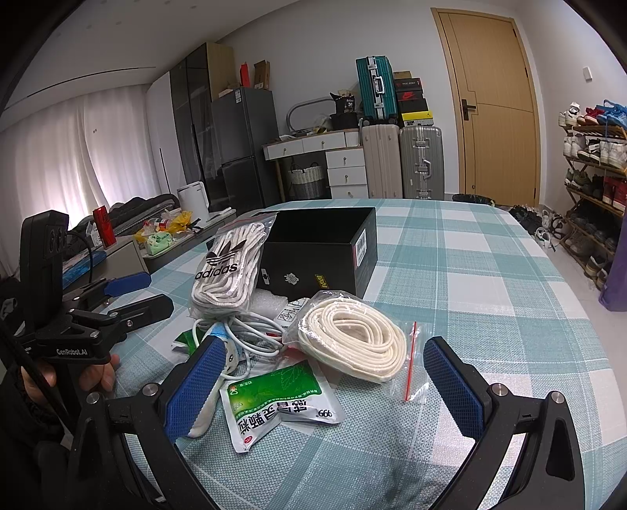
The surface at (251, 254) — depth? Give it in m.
About 0.19 m

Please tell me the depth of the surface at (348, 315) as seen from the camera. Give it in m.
About 0.18 m

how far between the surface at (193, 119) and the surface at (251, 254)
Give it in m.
About 3.08 m

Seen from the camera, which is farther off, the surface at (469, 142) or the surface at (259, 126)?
The surface at (259, 126)

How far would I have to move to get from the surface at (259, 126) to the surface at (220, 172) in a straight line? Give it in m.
About 0.72 m

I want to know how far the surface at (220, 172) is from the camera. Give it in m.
About 2.43 m

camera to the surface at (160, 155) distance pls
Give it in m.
About 2.61 m

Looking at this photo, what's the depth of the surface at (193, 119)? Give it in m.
About 2.15 m

